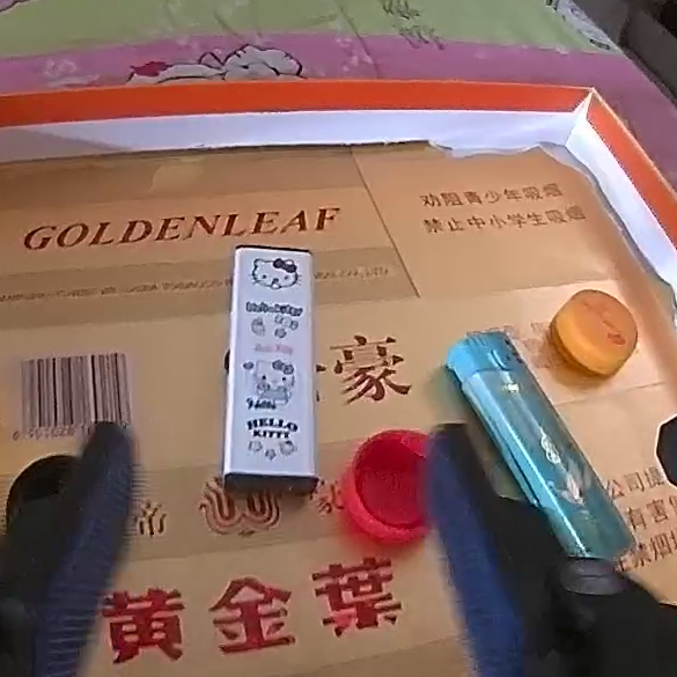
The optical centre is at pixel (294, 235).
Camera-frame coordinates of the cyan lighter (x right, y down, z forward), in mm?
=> (73, 55, 193)
